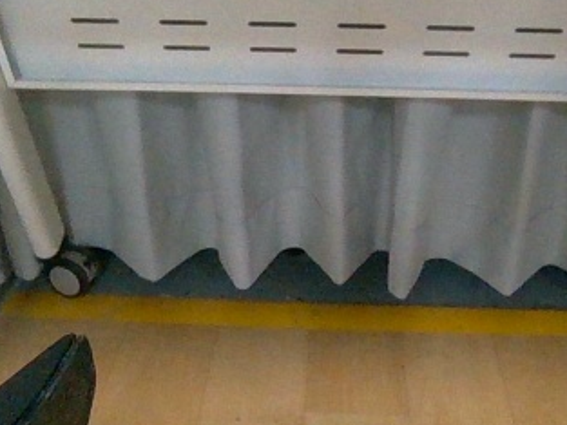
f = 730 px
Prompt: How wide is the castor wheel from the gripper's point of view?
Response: 67 millimetres

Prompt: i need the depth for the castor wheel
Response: 928 millimetres

